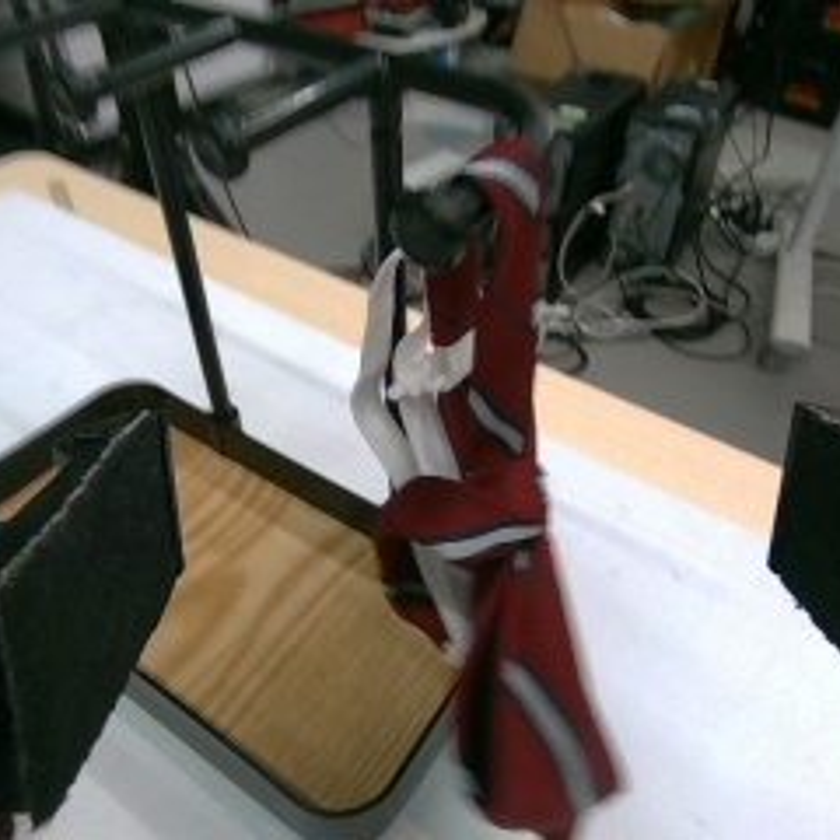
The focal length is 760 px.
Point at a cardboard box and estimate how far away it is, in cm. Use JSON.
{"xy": [649, 43], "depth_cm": 207.0}
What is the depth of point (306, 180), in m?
2.07
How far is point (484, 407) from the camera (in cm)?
16.0
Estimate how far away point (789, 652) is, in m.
0.27
